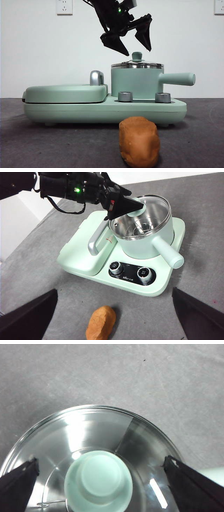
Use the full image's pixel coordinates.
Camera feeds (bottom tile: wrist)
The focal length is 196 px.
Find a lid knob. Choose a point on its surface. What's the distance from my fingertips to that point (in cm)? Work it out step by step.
Where the fingertips would meet: pixel (103, 462), depth ≈ 12.3 cm
Lid knob: pixel (98, 485), depth ≈ 12.4 cm
Ahead = object depth − fingertip depth = 12.4 − 12.3 = 0.1 cm
Right of the fingertips ≈ -0.3 cm
Down from the fingertips ≈ 1.4 cm
Distance = √(ahead² + right² + down²) = √(0.1² + (-0.3)² + 1.4²) = 1.4 cm
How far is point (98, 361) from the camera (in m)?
0.42
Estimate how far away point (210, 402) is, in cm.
38.8
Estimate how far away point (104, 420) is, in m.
0.21
